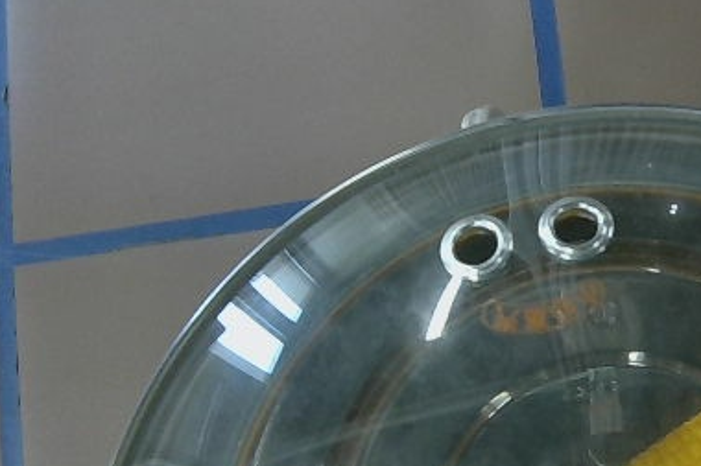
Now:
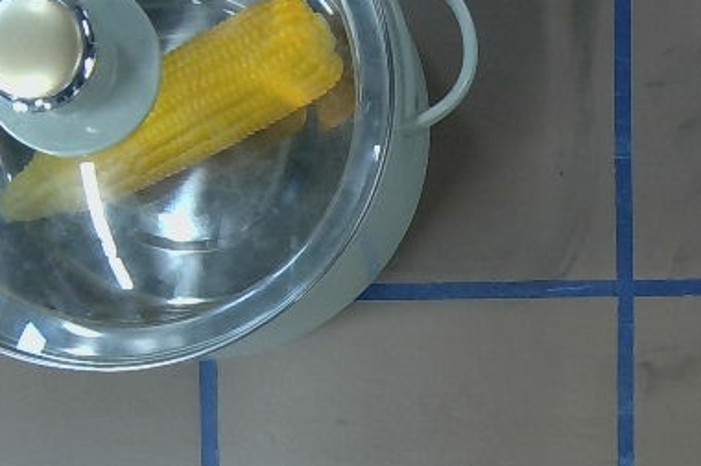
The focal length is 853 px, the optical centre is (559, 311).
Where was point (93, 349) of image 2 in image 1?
out of view
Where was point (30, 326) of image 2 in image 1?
out of view
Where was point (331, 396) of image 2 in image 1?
out of view
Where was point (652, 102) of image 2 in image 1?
out of view
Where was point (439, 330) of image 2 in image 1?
out of view
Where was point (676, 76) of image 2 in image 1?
out of view
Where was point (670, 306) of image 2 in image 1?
out of view
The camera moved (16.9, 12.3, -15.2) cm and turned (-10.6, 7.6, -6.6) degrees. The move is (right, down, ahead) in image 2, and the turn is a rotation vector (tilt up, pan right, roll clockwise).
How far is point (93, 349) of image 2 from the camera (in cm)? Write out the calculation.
Match in image 1: out of view, so can't triangulate
Depth ≈ 35.7 cm
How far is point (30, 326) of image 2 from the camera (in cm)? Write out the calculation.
Match in image 1: out of view, so can't triangulate
Depth ≈ 36.3 cm
